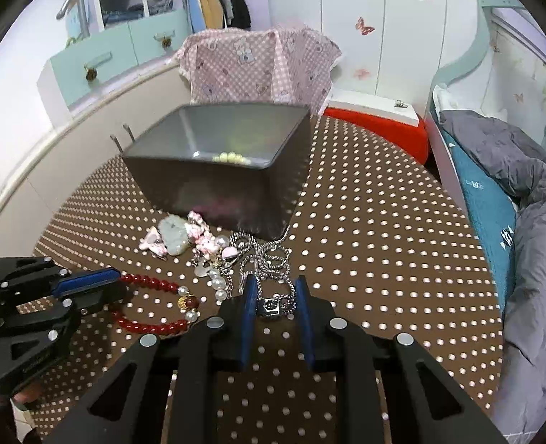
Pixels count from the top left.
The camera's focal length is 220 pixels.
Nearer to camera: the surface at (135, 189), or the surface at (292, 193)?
The surface at (292, 193)
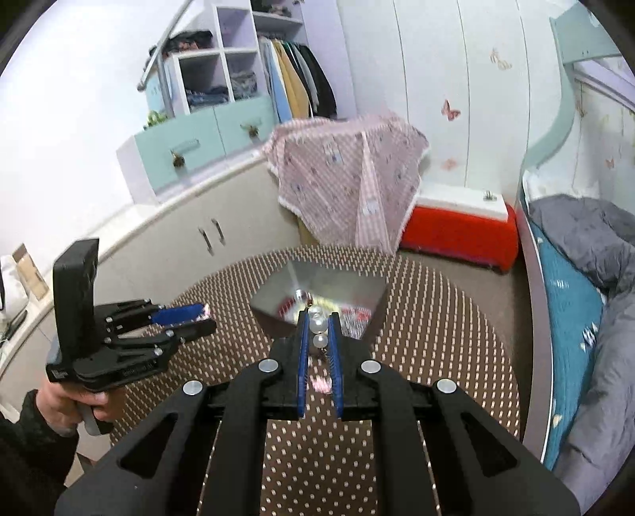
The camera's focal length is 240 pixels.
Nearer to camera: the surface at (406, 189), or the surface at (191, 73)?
The surface at (191, 73)
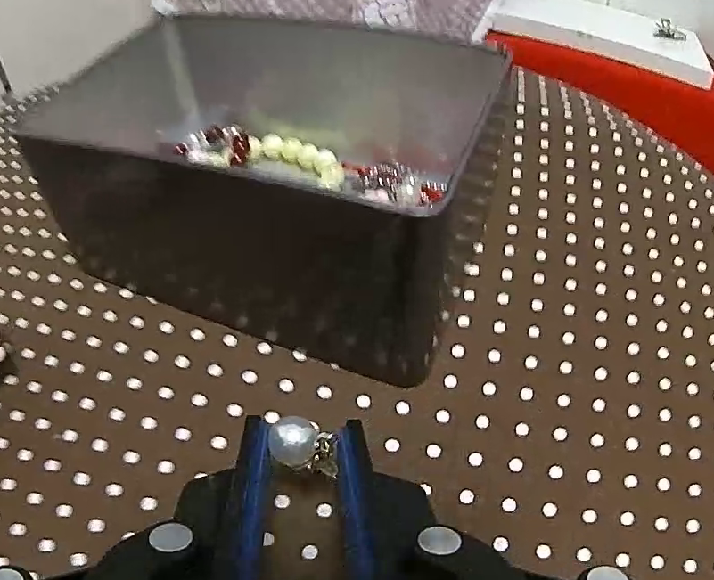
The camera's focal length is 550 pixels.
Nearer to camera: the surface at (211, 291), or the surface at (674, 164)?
The surface at (211, 291)
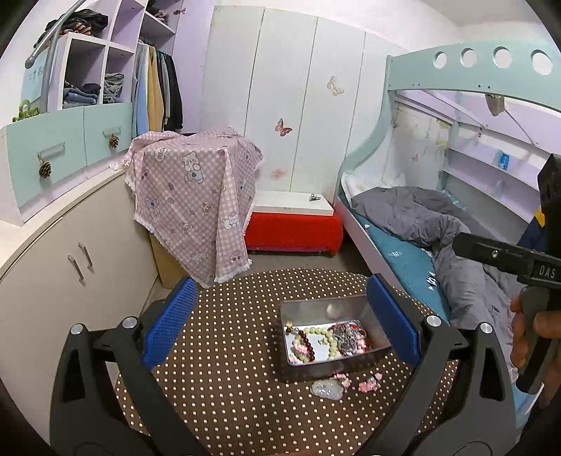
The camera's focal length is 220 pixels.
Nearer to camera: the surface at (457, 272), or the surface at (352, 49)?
The surface at (457, 272)
